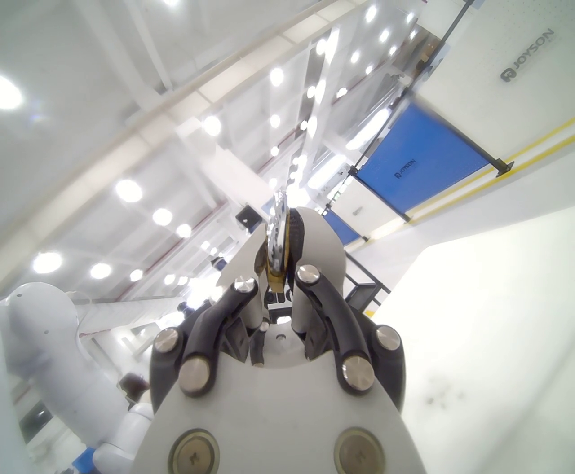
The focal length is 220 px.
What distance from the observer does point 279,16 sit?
9.186 feet

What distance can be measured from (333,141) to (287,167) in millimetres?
1310

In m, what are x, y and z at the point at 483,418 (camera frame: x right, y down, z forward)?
(0.224, 0.211, 0.210)

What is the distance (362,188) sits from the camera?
3.146m

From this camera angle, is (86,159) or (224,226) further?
(224,226)

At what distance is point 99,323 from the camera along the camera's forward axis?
392.3cm

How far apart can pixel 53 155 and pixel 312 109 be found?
4.227m

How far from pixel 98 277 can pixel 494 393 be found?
491.8 centimetres

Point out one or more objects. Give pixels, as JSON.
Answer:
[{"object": "padlock", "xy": [277, 251]}]

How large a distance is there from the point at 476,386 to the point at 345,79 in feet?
17.277

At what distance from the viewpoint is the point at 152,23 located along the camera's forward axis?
1.903 metres

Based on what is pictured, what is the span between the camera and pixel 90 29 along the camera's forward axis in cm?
160.7

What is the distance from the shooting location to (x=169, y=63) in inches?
89.84

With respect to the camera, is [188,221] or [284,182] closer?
[188,221]

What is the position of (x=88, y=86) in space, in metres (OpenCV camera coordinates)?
(-1.825, -1.345, 1.896)

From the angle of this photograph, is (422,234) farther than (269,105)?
No

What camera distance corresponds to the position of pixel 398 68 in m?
4.756

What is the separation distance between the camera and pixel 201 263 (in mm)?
5973
